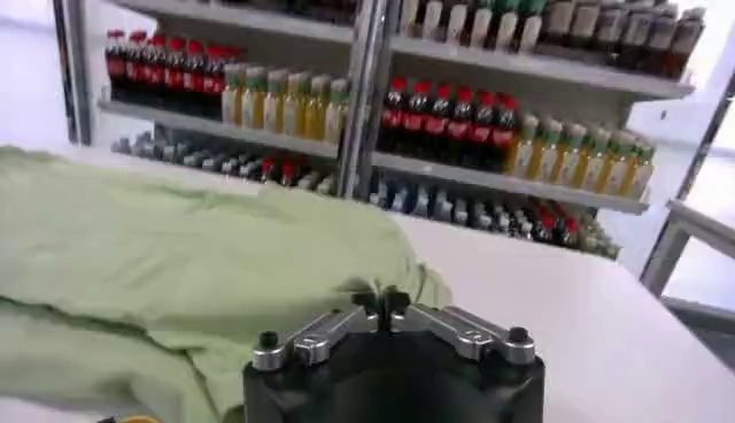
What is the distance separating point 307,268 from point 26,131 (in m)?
2.60

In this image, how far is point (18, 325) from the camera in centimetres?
24.4

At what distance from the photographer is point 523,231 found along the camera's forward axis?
4.145 feet

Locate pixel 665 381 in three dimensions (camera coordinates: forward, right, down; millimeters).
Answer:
(302, 236, 130)

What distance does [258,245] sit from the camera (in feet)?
1.32

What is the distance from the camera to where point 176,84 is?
1.28 meters

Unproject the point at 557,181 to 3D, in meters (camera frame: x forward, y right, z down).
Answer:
(1.214, 0.594, -0.121)

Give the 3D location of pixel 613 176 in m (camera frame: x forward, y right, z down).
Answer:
(1.184, 0.758, -0.133)

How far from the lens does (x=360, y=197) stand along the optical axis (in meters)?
1.30

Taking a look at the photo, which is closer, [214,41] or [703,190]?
[214,41]

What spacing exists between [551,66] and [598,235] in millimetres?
593

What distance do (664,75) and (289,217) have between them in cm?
125.7

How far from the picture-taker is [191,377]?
22.7 cm

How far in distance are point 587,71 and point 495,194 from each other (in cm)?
51.7

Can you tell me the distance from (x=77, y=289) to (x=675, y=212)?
50.04 inches

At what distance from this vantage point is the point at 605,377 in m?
0.29

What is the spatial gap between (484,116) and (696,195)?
1325mm

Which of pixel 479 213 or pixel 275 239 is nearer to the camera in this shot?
pixel 275 239

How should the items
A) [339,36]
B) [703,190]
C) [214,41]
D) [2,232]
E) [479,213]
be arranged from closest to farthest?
[2,232] < [339,36] < [479,213] < [214,41] < [703,190]

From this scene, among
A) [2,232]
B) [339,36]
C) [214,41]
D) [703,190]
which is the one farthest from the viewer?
[703,190]

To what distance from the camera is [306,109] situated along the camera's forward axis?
127.4cm

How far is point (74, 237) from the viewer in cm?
35.5

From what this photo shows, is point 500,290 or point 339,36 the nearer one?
point 500,290
